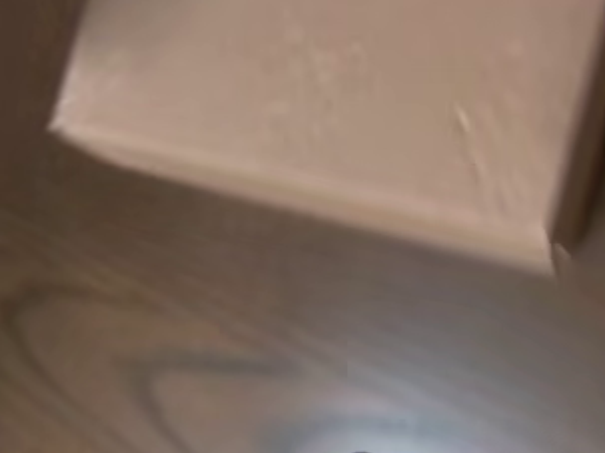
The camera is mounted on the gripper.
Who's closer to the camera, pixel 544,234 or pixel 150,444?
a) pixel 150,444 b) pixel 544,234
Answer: b
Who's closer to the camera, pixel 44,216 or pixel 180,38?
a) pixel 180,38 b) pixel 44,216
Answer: a
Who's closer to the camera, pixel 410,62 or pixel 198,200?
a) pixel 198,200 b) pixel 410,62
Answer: b
